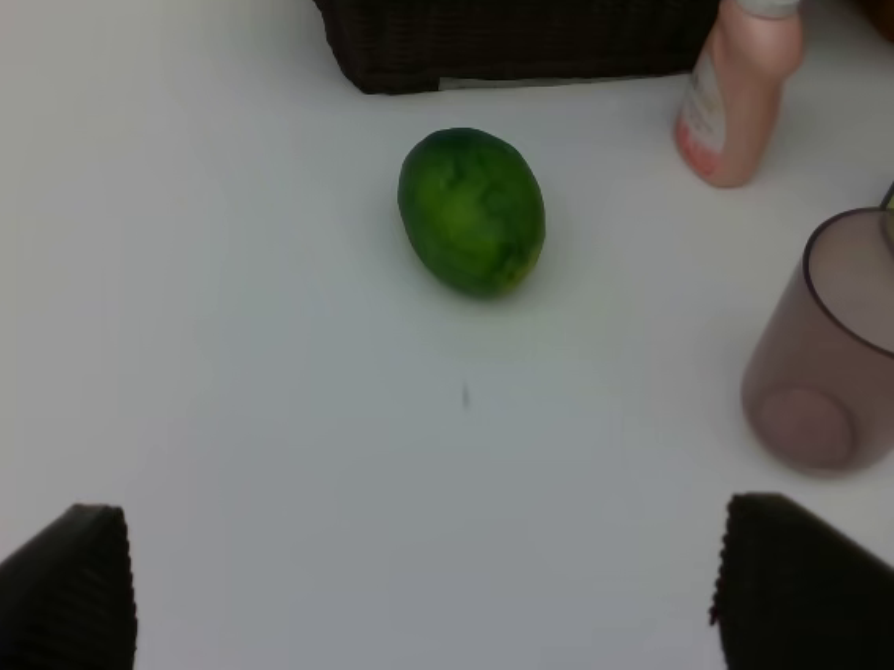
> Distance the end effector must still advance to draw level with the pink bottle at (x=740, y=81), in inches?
Roughly 13.4 in.
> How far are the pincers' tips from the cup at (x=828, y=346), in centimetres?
Around 25.7 cm to the cup at (x=828, y=346).
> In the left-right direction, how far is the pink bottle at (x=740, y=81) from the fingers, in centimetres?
Should be 15.5 cm right.
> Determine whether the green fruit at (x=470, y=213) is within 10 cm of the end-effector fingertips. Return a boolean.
false
